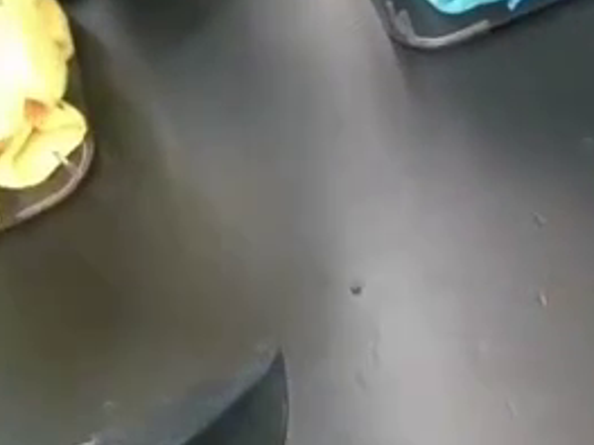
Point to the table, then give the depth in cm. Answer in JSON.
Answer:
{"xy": [507, 306], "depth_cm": 26.3}

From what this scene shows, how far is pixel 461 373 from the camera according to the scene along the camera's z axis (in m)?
0.256

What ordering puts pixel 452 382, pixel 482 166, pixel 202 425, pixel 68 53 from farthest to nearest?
pixel 68 53 → pixel 482 166 → pixel 452 382 → pixel 202 425

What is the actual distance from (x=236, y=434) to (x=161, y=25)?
357mm

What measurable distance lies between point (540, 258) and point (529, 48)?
0.106m

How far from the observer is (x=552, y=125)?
29.4 centimetres

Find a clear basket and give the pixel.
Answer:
(59,193)

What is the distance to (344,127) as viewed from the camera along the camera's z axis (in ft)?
1.095

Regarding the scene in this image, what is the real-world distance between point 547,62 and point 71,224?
0.752ft

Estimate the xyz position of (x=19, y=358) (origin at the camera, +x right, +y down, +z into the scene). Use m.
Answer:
(-0.115, 0.058, 0.335)

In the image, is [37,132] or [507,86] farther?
[37,132]

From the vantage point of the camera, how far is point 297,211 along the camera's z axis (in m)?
0.320

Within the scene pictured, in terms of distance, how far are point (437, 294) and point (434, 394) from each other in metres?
0.039

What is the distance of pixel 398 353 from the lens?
27.0 cm

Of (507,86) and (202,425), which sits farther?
(507,86)

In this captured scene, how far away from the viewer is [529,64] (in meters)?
0.315

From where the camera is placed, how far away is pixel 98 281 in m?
0.341

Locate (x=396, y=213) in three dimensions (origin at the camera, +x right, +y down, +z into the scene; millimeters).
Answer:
(41, -4, 301)

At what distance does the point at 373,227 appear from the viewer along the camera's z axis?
302mm
